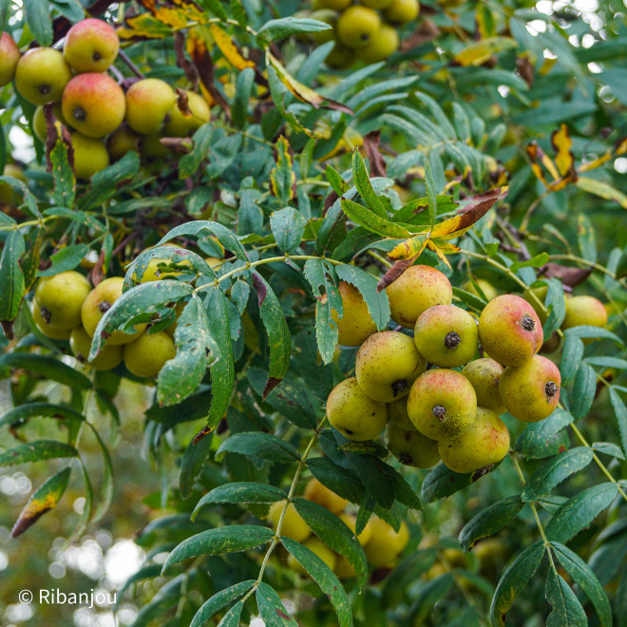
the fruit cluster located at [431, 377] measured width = 0.077 meters
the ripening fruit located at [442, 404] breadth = 0.026 meters
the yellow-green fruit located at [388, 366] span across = 0.027 meters
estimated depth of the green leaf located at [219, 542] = 0.366 meters
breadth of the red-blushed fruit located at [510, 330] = 0.026 meters
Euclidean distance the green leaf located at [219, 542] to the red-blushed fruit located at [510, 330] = 0.140 meters
